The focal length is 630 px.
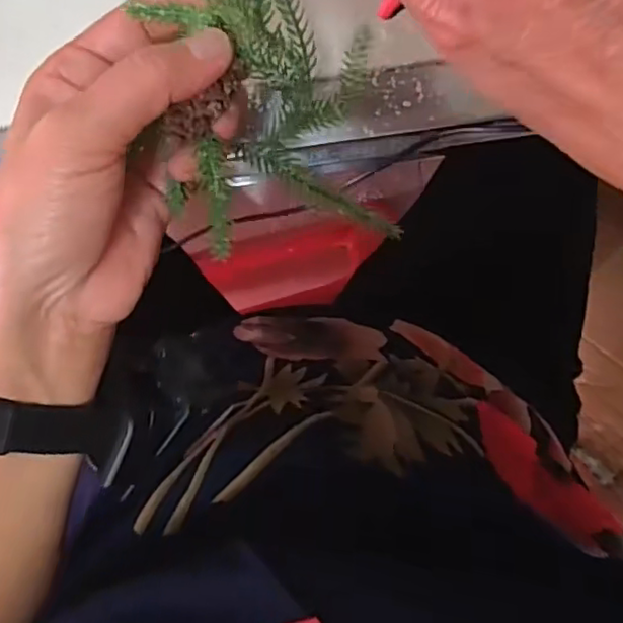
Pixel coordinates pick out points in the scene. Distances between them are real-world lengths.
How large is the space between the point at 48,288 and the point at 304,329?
0.712 feet

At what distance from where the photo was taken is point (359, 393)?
0.320 m

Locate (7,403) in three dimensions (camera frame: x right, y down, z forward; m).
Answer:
(-0.102, 0.029, 0.211)

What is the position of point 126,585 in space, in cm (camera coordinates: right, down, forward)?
(-7.4, 10.3, 26.5)

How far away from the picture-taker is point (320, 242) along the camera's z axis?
0.830 m

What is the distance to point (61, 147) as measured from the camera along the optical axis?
0.177m

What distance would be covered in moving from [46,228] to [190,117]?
0.189 feet

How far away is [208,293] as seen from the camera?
1.806 feet

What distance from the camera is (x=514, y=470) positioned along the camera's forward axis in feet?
1.033

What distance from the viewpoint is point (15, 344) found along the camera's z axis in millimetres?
200

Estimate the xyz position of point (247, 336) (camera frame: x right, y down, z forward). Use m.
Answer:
(-0.039, 0.012, 0.381)

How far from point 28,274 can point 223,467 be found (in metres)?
0.135

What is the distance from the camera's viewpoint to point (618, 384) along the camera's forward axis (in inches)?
28.31

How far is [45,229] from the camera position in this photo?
18.0 cm

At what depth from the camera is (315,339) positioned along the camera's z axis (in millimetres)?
382

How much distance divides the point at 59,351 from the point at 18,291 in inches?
1.14
